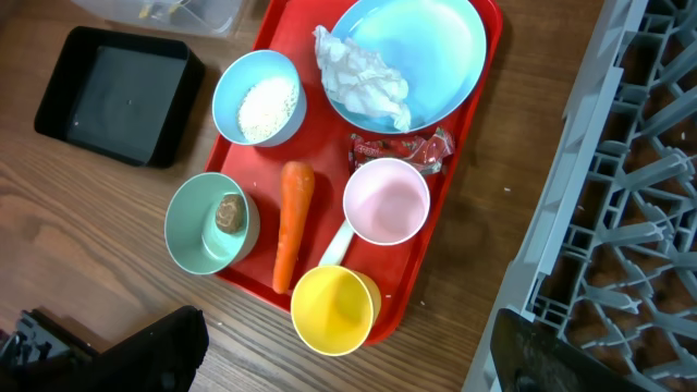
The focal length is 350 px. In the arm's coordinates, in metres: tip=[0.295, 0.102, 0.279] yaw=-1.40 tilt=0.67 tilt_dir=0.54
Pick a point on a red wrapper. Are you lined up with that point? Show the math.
Red wrapper: pixel (422, 151)
Spot straight below the gripper: (423, 280)
Error right in the picture ≈ 0.006 m
Error up in the picture ≈ 0.128 m
Picture right, in the arm's axes = (cos(yaw), sin(yaw)) = (cos(-1.40), sin(-1.40)) = (0.170, -0.985)
Picture up, in the arm's axes = (-sin(yaw), cos(yaw)) = (0.985, 0.170)
Move = error right × picture right + error up × picture up = 0.006 × (0.170, -0.985) + 0.128 × (0.985, 0.170) = (0.127, 0.016) m
Goal = tip + move = (0.295, 0.102) + (0.127, 0.016) = (0.422, 0.118) m
Distance to move = √(0.127² + 0.016²) = 0.128 m
Lined up (within 0.02 m)? 0.128 ≥ 0.02, so no
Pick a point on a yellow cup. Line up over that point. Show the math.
Yellow cup: pixel (334, 303)
Spot straight below the gripper: (423, 280)
Error right in the picture ≈ -0.092 m
Error up in the picture ≈ -0.025 m
Picture right, in the arm's axes = (cos(yaw), sin(yaw)) = (cos(-1.40), sin(-1.40)) = (0.170, -0.985)
Picture up, in the arm's axes = (-sin(yaw), cos(yaw)) = (0.985, 0.170)
Move = error right × picture right + error up × picture up = -0.092 × (0.170, -0.985) + (-0.025) × (0.985, 0.170) = (-0.040, 0.086) m
Goal = tip + move = (0.295, 0.102) + (-0.040, 0.086) = (0.255, 0.188) m
Distance to move = √((-0.040)² + 0.086²) = 0.095 m
Lined up already (within 0.02 m)? 0.095 ≥ 0.02, so no
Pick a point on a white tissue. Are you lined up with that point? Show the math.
White tissue: pixel (364, 85)
Spot straight below the gripper: (423, 280)
Error right in the picture ≈ -0.055 m
Error up in the picture ≈ 0.212 m
Picture right, in the arm's axes = (cos(yaw), sin(yaw)) = (cos(-1.40), sin(-1.40)) = (0.170, -0.985)
Picture up, in the arm's axes = (-sin(yaw), cos(yaw)) = (0.985, 0.170)
Move = error right × picture right + error up × picture up = -0.055 × (0.170, -0.985) + 0.212 × (0.985, 0.170) = (0.199, 0.090) m
Goal = tip + move = (0.295, 0.102) + (0.199, 0.090) = (0.494, 0.192) m
Distance to move = √(0.199² + 0.090²) = 0.218 m
Lined up (within 0.02 m)? 0.218 ≥ 0.02, so no
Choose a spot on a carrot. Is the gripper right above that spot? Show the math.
Carrot: pixel (296, 173)
Spot straight below the gripper: (423, 280)
Error right in the picture ≈ -0.130 m
Error up in the picture ≈ 0.114 m
Picture right, in the arm's axes = (cos(yaw), sin(yaw)) = (cos(-1.40), sin(-1.40)) = (0.170, -0.985)
Picture up, in the arm's axes = (-sin(yaw), cos(yaw)) = (0.985, 0.170)
Move = error right × picture right + error up × picture up = -0.130 × (0.170, -0.985) + 0.114 × (0.985, 0.170) = (0.090, 0.147) m
Goal = tip + move = (0.295, 0.102) + (0.090, 0.147) = (0.385, 0.249) m
Distance to move = √(0.090² + 0.147²) = 0.172 m
Lined up (within 0.02 m)? 0.172 ≥ 0.02, so no
